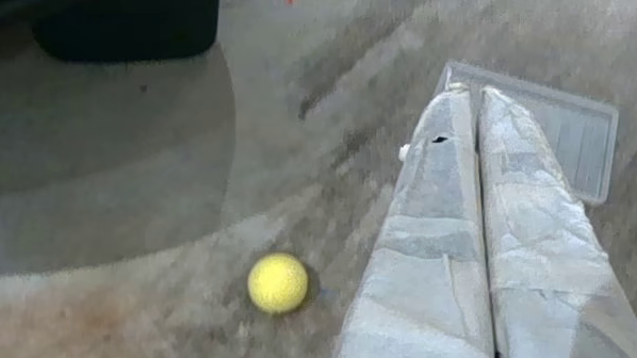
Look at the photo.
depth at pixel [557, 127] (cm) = 97.7
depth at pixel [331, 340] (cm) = 79.7
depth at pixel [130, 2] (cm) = 95.8
